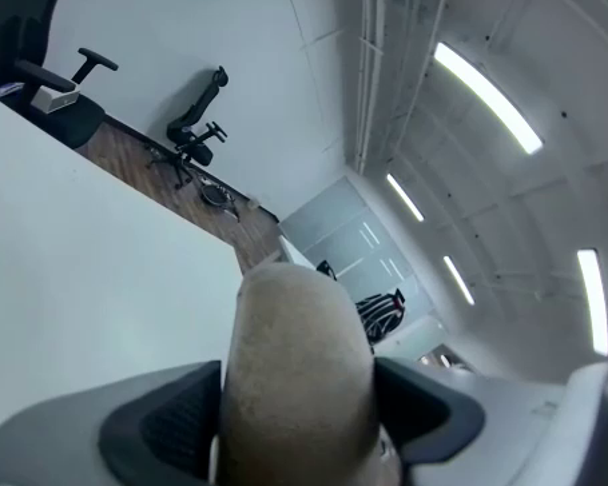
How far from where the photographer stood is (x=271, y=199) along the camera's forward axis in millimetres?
4257

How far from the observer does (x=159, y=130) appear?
1666mm

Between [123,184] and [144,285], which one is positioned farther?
[123,184]

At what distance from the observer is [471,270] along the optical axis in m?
3.938

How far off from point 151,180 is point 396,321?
2.208m

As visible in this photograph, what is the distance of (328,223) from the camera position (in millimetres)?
5059

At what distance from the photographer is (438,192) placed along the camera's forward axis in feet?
12.111

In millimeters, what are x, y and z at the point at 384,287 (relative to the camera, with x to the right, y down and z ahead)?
(1946, 1058, 4621)

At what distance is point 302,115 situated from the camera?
275.4 cm

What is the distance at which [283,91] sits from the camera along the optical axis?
87.50 inches

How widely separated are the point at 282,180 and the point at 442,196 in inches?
128.16

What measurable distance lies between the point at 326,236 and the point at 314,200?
1001 mm

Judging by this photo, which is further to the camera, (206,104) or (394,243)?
(394,243)

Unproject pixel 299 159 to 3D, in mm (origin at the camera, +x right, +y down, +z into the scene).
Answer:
(-65, -1569, 3664)

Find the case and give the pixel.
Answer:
(297,419)

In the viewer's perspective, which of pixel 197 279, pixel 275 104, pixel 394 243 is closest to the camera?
pixel 197 279

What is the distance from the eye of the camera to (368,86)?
236.2 cm

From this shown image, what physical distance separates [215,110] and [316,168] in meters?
2.646
